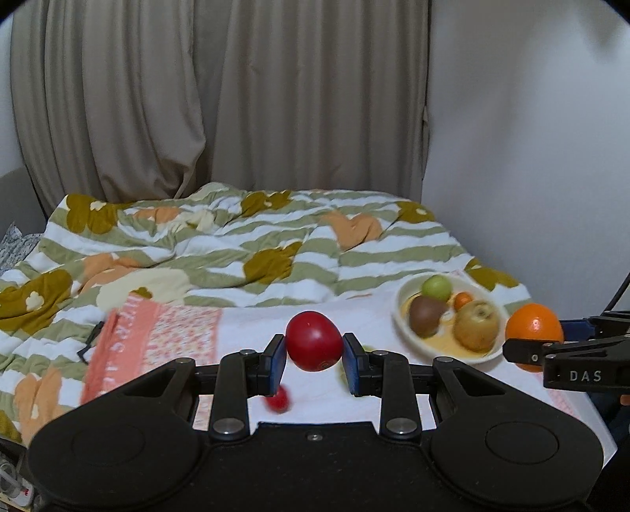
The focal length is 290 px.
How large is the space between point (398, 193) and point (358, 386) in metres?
1.644

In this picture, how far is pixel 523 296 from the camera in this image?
63.5 cm

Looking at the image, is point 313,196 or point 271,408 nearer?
point 271,408

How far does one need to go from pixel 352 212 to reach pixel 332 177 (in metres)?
0.420

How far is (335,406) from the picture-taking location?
12.76 inches

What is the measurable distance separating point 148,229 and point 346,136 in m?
1.027

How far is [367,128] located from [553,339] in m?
1.467

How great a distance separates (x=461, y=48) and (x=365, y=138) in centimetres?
70.7

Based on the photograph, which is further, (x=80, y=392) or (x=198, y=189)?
(x=198, y=189)

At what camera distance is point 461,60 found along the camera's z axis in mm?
910

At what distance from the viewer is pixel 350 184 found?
1550 millimetres

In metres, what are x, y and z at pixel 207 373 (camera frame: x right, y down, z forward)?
(-0.040, 0.036, 0.100)

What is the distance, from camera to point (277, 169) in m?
1.434

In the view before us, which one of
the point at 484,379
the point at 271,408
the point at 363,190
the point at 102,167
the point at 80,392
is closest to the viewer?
the point at 484,379

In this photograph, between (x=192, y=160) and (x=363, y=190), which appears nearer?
(x=192, y=160)

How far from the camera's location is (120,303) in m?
0.659

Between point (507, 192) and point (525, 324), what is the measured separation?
0.956m

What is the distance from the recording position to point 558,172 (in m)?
0.641

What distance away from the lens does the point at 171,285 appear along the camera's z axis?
0.740 m

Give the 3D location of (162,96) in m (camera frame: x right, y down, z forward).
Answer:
(-0.659, -0.768, 0.971)

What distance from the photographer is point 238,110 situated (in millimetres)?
1176

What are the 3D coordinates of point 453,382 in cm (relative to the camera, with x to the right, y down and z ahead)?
(4.4, 3.4, 8.2)

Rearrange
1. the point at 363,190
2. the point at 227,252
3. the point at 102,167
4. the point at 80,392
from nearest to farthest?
1. the point at 80,392
2. the point at 227,252
3. the point at 102,167
4. the point at 363,190
